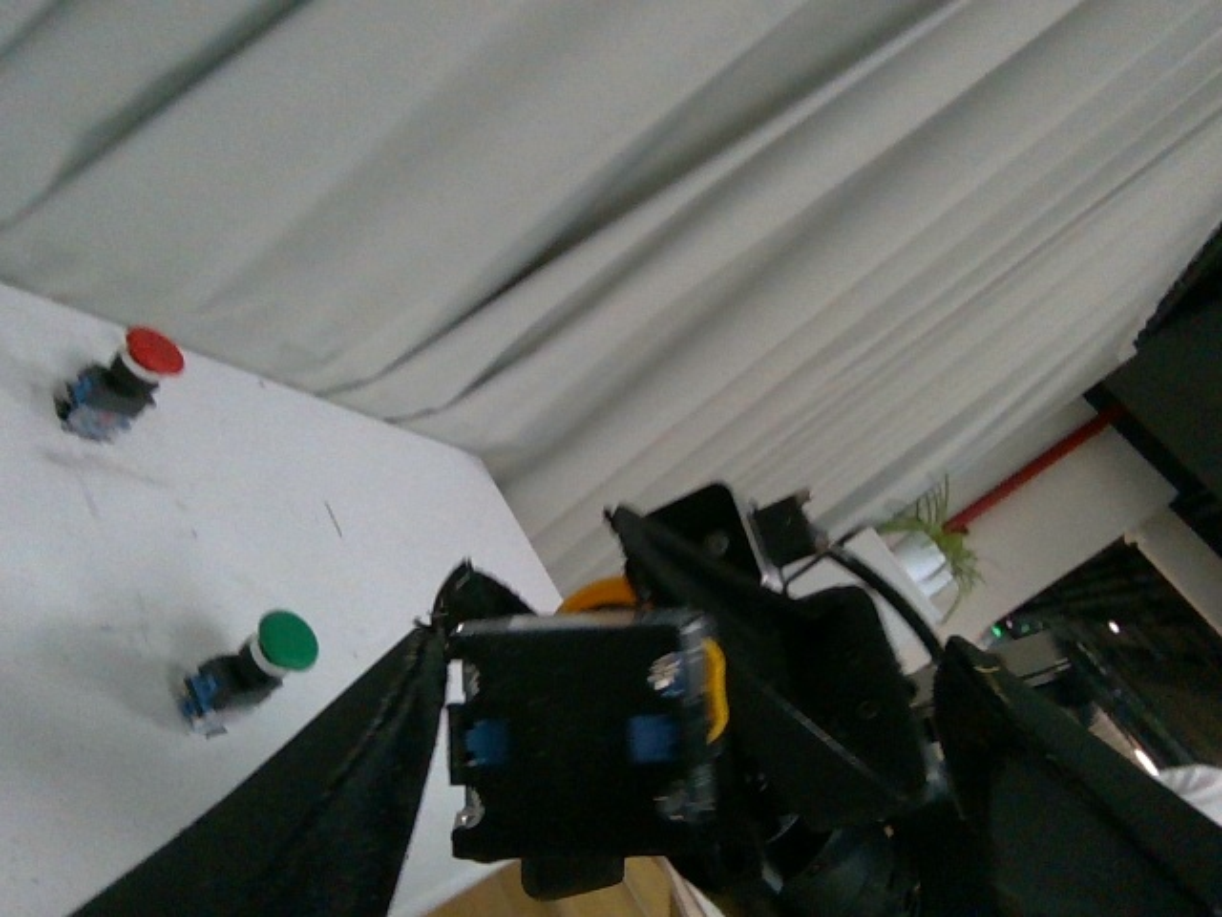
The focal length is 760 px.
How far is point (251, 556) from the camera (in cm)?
53.9
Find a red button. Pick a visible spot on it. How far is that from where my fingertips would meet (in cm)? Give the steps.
Where the fingertips would meet: pixel (678, 630), depth ≈ 10.2 cm
Red button: pixel (121, 379), depth ≈ 46.7 cm
Forward = object depth - fingertip depth = 46.7 - 10.2 = 36.5 cm
Right of the fingertips ≈ -31.2 cm
Down from the fingertips ≈ -7.7 cm
Straight-line distance = sqrt(forward^2 + right^2 + down^2) = sqrt(36.5^2 + (-31.2)^2 + (-7.7)^2) = 48.6 cm
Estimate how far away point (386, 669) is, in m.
0.09
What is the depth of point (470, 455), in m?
1.01
